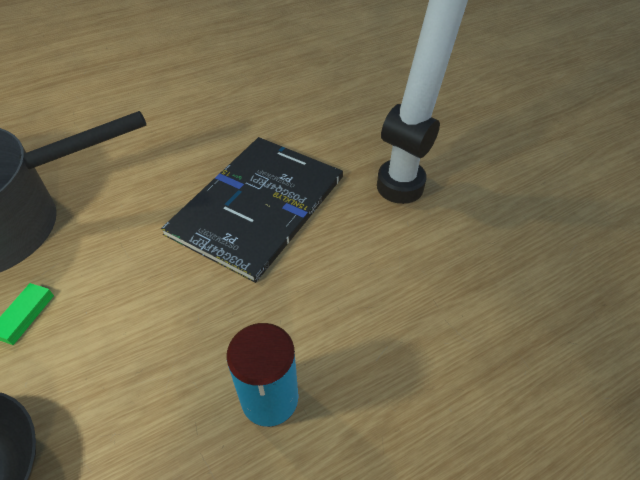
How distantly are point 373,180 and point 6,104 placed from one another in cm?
72.2

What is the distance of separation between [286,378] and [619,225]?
57.8cm

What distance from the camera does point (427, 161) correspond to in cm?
82.4

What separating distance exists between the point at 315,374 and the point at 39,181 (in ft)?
1.598

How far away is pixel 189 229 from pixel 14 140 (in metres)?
0.278

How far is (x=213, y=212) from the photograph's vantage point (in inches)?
28.61

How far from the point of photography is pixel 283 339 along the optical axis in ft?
1.549

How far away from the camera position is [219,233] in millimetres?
700

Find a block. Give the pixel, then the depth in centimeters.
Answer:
[23,312], 61.3 centimeters

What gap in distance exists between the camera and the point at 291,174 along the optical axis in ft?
2.562

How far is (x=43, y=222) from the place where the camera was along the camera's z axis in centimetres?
70.0

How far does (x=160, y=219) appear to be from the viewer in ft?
2.417

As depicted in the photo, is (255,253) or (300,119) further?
(300,119)

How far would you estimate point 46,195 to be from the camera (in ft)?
2.346

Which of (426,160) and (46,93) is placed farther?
(46,93)

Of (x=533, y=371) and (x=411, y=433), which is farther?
(x=533, y=371)

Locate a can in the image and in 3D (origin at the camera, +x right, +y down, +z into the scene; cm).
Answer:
(264, 373), at (-5.2, 12.5, 45.0)

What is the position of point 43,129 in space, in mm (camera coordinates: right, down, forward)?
(-504, -201, 877)

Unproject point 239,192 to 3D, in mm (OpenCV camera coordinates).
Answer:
(-126, -75, 754)
